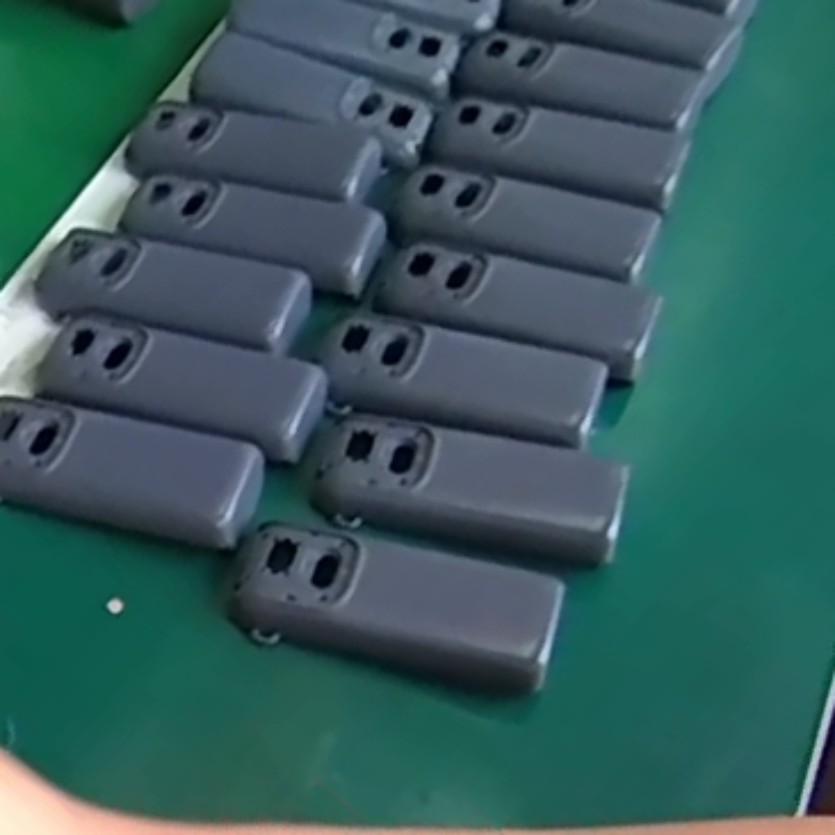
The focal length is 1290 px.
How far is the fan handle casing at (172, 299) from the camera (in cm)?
50.6
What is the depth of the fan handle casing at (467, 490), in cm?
45.0
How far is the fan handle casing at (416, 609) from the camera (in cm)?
42.5
